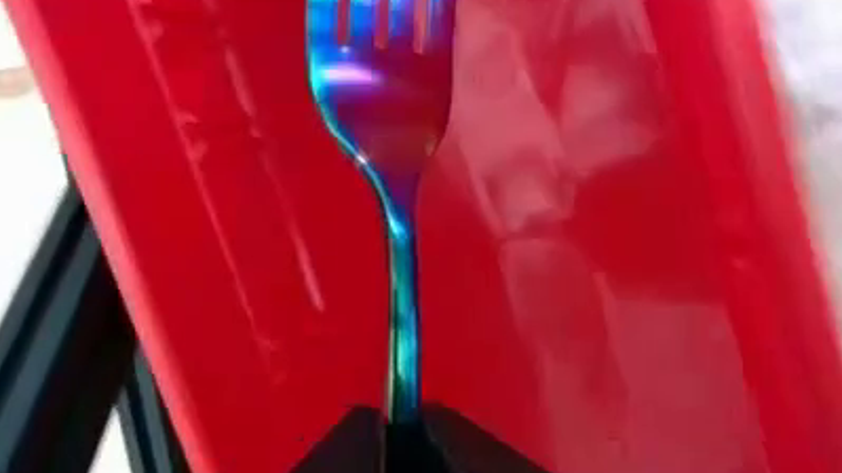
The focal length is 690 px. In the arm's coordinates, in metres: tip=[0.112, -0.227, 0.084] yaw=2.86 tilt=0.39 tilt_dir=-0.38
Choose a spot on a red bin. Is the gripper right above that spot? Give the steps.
Red bin: at (589, 252)
Going straight down, the gripper lands at: (503, 298)
Offset right in the image ≈ 0.021 m
Offset up in the image ≈ 0.013 m
Image right, in the arm's axes = (cos(yaw), sin(yaw)) = (cos(2.86), sin(2.86)) = (-0.961, 0.278)
Image up, in the arm's axes = (-sin(yaw), cos(yaw)) = (-0.278, -0.961)
Move = offset right * image right + offset up * image up = 0.021 * (-0.961, 0.278) + 0.013 * (-0.278, -0.961) = (-0.024, -0.007) m
New position = tip + move = (0.112, -0.227) + (-0.024, -0.007) = (0.088, -0.234) m
Distance to move = sqrt((-0.024)^2 + (-0.007)^2) = 0.025 m
Lined up (within 0.02 m)? 0.025 >= 0.02, so no
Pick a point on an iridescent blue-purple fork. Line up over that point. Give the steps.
Iridescent blue-purple fork: at (389, 125)
Going straight down, the gripper lands at: (503, 298)
Offset right in the image ≈ -0.004 m
Offset up in the image ≈ 0.049 m
Image right, in the arm's axes = (cos(yaw), sin(yaw)) = (cos(2.86), sin(2.86)) = (-0.961, 0.278)
Image up, in the arm's axes = (-sin(yaw), cos(yaw)) = (-0.278, -0.961)
Move = offset right * image right + offset up * image up = -0.004 * (-0.961, 0.278) + 0.049 * (-0.278, -0.961) = (-0.010, -0.048) m
New position = tip + move = (0.112, -0.227) + (-0.010, -0.048) = (0.102, -0.275) m
Distance to move = sqrt((-0.010)^2 + (-0.048)^2) = 0.049 m
Lined up before moving (within 0.02 m)? 0.049 >= 0.02, so no
